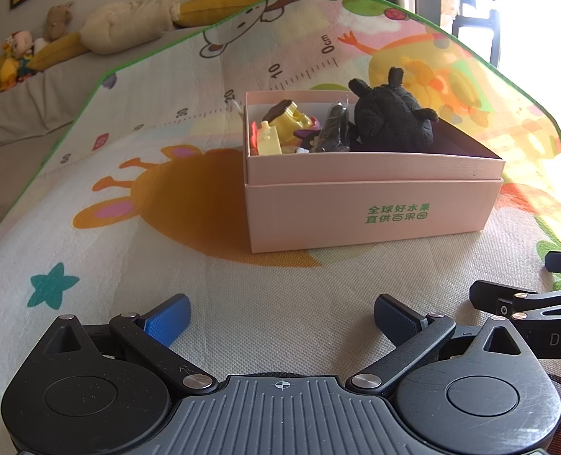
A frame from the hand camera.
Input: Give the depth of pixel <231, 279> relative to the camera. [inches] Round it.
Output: About 7 in
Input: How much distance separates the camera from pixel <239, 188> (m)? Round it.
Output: About 0.26 m
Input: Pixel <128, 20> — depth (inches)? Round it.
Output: About 28 in
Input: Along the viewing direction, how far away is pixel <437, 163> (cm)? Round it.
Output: About 17 cm
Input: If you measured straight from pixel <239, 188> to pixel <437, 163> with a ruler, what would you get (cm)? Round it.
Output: About 17 cm
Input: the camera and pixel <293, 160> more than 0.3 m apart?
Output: No
